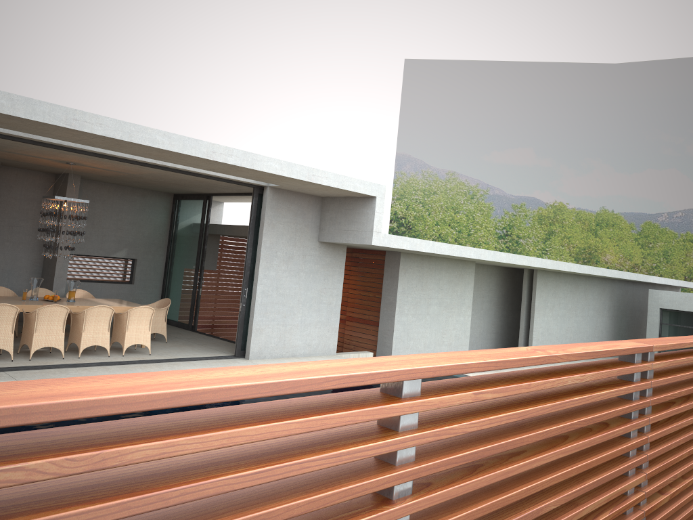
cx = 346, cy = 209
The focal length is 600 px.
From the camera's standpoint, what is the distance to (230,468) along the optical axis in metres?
1.17

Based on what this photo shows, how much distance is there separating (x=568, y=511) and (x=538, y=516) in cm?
16

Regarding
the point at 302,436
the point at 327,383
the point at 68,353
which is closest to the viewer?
the point at 327,383

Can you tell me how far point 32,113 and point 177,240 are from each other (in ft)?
26.8

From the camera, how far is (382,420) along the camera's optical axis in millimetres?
1593

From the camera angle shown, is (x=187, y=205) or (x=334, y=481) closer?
(x=334, y=481)

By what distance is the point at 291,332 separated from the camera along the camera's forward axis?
11839mm

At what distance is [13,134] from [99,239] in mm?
6089

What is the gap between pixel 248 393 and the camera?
1.16 meters

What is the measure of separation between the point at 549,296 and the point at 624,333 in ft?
23.8

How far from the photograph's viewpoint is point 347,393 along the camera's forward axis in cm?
155

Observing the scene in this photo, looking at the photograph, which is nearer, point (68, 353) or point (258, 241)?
point (68, 353)

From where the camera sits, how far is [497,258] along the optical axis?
1457 cm

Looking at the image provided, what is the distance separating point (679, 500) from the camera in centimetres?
326

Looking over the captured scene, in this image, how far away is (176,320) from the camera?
14477 millimetres

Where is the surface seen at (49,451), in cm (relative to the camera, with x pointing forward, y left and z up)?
(93, 46, -38)

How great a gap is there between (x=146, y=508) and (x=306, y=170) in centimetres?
914

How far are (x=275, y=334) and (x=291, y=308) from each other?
0.60m

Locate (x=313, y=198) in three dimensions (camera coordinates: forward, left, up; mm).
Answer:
(12229, 671, 240)

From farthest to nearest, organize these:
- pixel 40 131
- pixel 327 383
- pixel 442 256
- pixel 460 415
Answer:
1. pixel 442 256
2. pixel 40 131
3. pixel 460 415
4. pixel 327 383

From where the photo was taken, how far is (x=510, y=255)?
15019mm

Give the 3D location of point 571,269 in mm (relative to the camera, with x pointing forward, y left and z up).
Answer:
(17589, -6618, -1765)

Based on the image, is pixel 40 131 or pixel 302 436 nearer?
pixel 302 436
